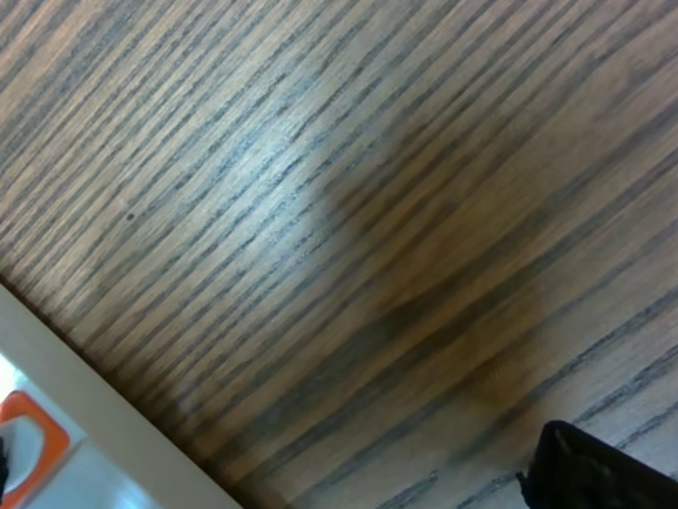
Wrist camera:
How far into the scene is point (544, 311), counting from the camera, in inches? No need to be exact.
about 4 inches
Give me the range from the camera to point (622, 157). Measure in inches. No need to be exact.
about 4 inches
Compute the depth of the orange-red switch at (22, 439) in camera coordinates. Measure in inches. No need to be exact.
about 4 inches
Please report the distance between the lens and point (34, 227). Measure in inches. No need to be exact.
about 5 inches
Between point (60, 498) and point (544, 311), how far is it, in inches? No need to be exact.
about 4 inches
From the camera, how far is point (178, 29), in inches? No need to be exact.
about 4 inches
